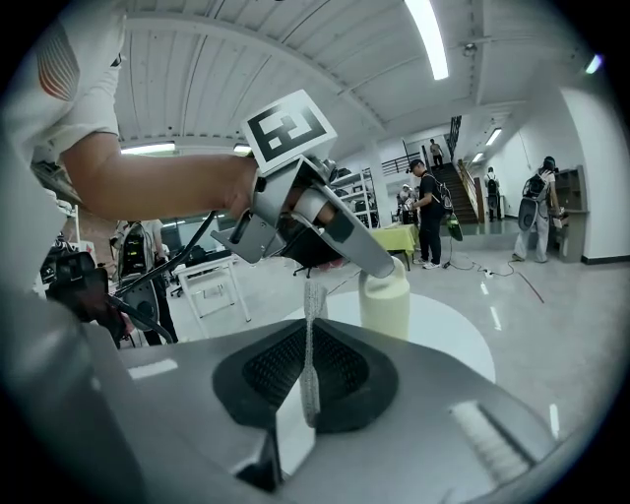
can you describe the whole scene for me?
a fisheye view shows someone's arm working a grey hand-held gripper, with a black and white marker cube on it, next to a pale cream bottle on a round white surface. another grey gripper-like device fills the bottom of the view. behind them is a big bright room with several people, some wearing backpacks, and a staircase.
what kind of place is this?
it's a large, bright indoor room with white walls and a shiny pale floor.
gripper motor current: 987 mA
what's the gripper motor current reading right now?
the gripper motor current is 987 mA.
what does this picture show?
it shows a person's arm using a grey gripper with a marker cube on top at a pale cream bottle, in a large indoor space with other people around.
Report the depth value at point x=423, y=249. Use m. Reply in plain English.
Its depth is about 2.18m.
